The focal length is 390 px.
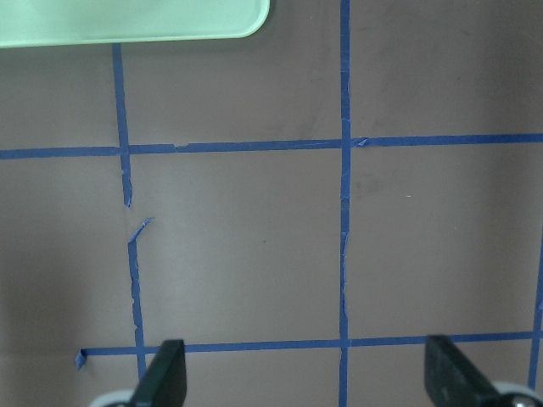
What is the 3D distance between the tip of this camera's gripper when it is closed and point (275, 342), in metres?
0.328

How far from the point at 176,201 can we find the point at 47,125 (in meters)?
0.158

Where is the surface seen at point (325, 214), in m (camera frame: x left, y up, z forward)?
(-0.059, -0.010, 0.444)

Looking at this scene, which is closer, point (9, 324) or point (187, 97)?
point (187, 97)

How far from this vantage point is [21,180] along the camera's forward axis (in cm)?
42.9

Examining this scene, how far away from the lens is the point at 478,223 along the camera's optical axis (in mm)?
451

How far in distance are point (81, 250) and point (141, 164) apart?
0.399 ft

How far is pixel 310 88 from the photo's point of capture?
0.420 m

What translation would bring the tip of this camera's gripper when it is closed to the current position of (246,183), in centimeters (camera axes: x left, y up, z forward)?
(4.1, 8.1, 27.6)

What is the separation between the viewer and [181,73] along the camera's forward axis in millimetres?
414

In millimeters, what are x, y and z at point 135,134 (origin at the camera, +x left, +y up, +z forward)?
(148, 76, 423)

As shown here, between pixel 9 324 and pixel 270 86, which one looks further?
pixel 9 324

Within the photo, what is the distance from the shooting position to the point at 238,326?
46.5 centimetres

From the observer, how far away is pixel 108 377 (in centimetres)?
47.2

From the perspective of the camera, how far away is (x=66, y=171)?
1.406 ft

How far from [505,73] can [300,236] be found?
283 mm

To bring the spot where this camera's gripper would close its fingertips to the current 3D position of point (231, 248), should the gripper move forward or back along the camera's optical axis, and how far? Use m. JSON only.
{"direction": "forward", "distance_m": 0.288}

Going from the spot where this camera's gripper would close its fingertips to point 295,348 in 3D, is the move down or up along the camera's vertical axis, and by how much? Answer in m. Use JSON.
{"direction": "down", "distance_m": 0.114}

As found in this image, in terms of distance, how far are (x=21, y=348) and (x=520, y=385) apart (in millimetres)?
609

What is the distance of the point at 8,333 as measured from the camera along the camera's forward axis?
0.459 m

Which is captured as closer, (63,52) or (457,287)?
(63,52)

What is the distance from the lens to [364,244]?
45.2cm

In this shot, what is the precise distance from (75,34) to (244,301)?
0.338m

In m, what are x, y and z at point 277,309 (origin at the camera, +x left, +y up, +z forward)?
(-0.006, -0.122, 0.463)

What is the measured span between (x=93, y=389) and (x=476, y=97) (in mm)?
556
